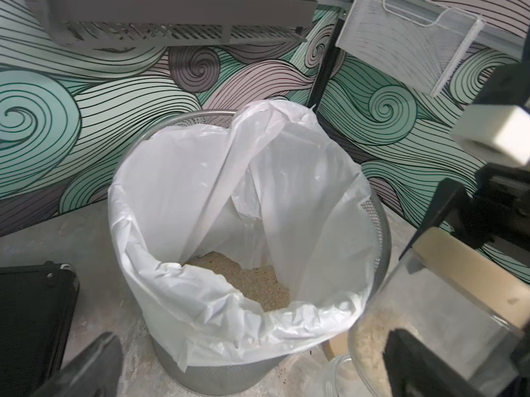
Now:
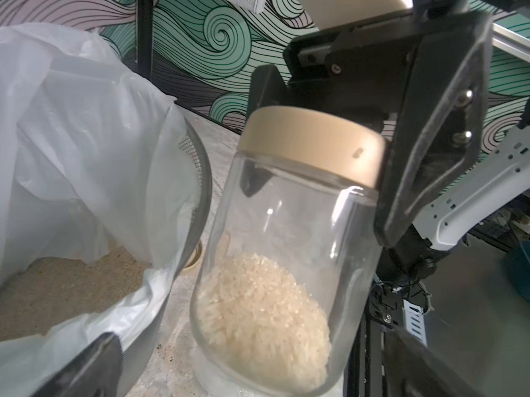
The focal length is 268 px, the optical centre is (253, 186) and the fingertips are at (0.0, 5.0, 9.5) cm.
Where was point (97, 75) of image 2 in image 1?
[309, 139]
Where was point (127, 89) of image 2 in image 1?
[326, 153]
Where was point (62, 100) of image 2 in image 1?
[278, 151]
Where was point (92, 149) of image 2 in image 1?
[284, 187]
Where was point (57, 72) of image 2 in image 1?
[284, 133]
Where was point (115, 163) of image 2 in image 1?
[295, 202]
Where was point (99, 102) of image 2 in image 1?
[303, 157]
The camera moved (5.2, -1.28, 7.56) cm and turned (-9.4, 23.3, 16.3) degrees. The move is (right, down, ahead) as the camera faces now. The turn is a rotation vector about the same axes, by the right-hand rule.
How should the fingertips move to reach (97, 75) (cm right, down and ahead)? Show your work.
In image 1: (309, 139)
Lens distortion: small
Without the rotation = (309, 139) rotated by (9.4, -23.3, -16.3) degrees = (177, 92)
Disparity in x = 177 - 97 = 80 px
Pixels from centre = 177 - 253 = -76 px
Depth = (focal length · move right - pixels from centre · move ahead) / disparity = (268 · 5.2 - (-76) · 7.56) / 80 = (1393.6 - (-574.56)) / 80 = 1968.16 / 80 = 24.6 cm
Right of the camera ≈ -14.4 cm
Down from the camera ≈ -9.6 cm
From the fingertips = (right, down, depth) - fingertips = (-14.4, -9.6, 24.6) - (0.0, 5.0, 9.5) = (-14.4, -14.6, 15.1) cm
Between the fingers? no
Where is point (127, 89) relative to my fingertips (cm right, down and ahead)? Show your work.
In image 1: (326, 153)
Lens distortion: small
Without the rotation = (326, 153) rotated by (9.4, -23.3, -16.3) degrees = (198, 104)
Disparity in x = 198 - 127 = 71 px
Pixels from centre = 198 - 253 = -55 px
Depth = (focal length · move right - pixels from centre · move ahead) / disparity = (268 · 5.2 - (-55) · 7.56) / 71 = (1393.6 - (-415.8)) / 71 = 1809.4 / 71 = 25.5 cm
Right of the camera ≈ -12.0 cm
Down from the camera ≈ -8.7 cm
From the fingertips = (right, down, depth) - fingertips = (-12.0, -8.7, 25.5) - (0.0, 5.0, 9.5) = (-12.0, -13.7, 16.0) cm
Between the fingers? no
